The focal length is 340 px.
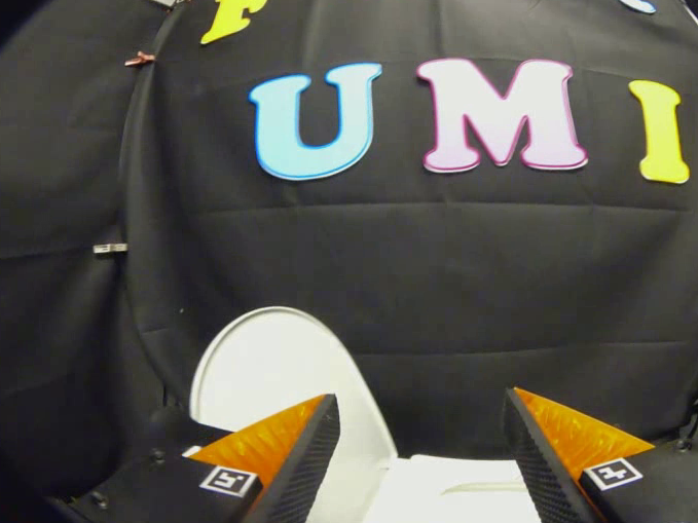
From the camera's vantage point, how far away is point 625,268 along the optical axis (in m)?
0.584

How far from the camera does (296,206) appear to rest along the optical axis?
2.563ft

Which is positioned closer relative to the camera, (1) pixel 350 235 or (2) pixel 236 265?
(1) pixel 350 235

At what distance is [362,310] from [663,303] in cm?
76.4

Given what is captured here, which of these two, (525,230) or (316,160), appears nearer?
(525,230)

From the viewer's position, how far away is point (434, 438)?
2.578 feet

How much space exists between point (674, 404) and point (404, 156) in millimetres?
1139

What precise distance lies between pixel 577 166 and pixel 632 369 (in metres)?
0.619

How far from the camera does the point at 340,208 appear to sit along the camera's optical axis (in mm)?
755

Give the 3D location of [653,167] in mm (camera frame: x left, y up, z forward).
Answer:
(-699, 266, 523)

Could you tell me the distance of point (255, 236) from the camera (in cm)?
82.2

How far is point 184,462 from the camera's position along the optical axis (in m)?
0.076

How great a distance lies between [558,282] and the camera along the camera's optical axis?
0.641 m

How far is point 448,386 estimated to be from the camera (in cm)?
74.9

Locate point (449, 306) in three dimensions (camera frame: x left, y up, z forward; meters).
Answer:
(-0.222, -0.117, 0.721)

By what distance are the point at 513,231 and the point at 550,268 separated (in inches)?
5.09
